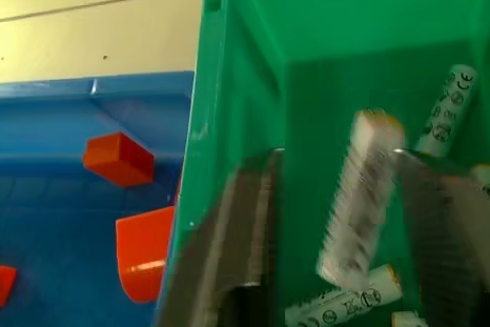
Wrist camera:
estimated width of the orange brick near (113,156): 1.5 inches
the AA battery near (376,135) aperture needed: 0.6 inches
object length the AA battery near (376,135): 2.1 inches
